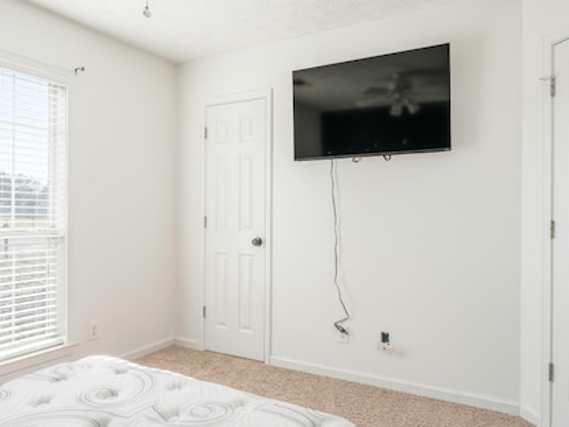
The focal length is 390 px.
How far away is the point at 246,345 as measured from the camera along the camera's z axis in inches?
130

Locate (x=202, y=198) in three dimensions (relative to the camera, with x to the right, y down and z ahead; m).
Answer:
(-0.70, -0.13, 3.56)

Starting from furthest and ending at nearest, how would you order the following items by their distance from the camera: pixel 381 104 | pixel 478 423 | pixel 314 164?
pixel 314 164 → pixel 381 104 → pixel 478 423

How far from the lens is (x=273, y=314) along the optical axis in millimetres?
3153

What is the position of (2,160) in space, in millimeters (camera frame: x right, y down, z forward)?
(-1709, -326, 2615)

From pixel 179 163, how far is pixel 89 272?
1.21 meters

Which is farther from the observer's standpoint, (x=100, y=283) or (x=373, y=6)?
(x=100, y=283)

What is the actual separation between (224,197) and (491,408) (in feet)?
8.18

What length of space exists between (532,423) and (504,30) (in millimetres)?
2316

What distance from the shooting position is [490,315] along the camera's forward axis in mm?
2298

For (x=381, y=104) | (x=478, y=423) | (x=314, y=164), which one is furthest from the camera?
(x=314, y=164)

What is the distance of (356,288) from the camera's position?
278 centimetres

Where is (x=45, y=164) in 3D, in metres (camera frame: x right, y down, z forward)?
(-1.59, -0.33, 2.86)

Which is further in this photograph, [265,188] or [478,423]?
[265,188]

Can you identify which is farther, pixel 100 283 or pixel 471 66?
pixel 100 283

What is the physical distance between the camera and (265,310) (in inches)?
125

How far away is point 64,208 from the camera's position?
2934 mm

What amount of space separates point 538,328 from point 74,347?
3.06 m

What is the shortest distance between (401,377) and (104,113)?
290 cm

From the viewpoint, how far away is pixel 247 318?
329cm

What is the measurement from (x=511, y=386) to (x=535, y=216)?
1.04m

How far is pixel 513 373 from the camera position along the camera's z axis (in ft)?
7.29

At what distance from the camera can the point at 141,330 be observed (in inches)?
135
